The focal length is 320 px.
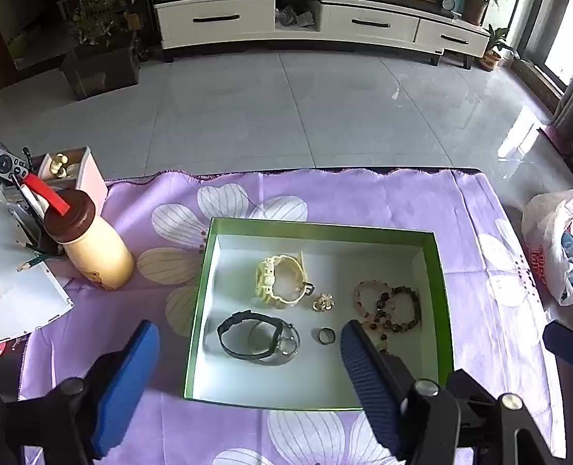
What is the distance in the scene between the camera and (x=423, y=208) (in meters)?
0.485

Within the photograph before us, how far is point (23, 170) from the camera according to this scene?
35.3 centimetres

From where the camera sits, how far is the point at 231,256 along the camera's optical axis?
0.411 m

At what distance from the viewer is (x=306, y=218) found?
455 mm

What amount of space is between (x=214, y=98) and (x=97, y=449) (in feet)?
4.688

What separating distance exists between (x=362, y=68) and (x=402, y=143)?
0.617 meters

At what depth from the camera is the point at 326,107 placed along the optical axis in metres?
1.304

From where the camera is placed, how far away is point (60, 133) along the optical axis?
1.159 meters

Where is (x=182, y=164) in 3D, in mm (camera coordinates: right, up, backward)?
(-366, 245, -1075)

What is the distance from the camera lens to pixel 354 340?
0.374ft

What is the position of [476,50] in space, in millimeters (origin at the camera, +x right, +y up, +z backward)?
(1316, 1211, -1603)

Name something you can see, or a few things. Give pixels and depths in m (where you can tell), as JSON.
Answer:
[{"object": "ring", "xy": [326, 335]}, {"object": "green box", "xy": [196, 328], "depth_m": 0.302}, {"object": "purple cloth", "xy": [352, 193], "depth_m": 0.488}]

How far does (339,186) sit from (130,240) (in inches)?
12.77

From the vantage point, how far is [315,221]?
0.454 meters

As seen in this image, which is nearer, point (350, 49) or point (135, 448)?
point (135, 448)

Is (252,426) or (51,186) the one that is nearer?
(252,426)

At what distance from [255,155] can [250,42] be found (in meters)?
0.868

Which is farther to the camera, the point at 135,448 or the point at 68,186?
the point at 68,186
